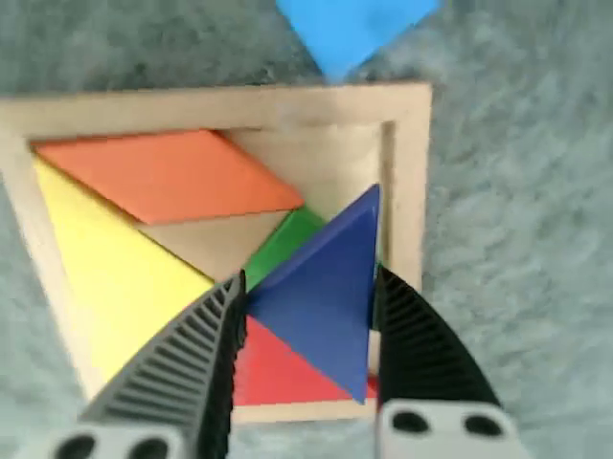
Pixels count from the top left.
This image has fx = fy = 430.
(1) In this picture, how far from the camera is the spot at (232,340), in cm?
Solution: 10.5 centimetres.
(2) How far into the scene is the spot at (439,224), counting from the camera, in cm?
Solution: Its depth is about 13.5 centimetres.
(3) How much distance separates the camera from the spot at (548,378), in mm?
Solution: It's about 172 millimetres away.
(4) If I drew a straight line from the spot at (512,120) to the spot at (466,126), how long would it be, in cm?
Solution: Looks like 1.2 centimetres.
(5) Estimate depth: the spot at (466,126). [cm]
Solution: I'd say 11.8 centimetres.
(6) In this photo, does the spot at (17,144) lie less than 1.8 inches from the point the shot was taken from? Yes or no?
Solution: No.
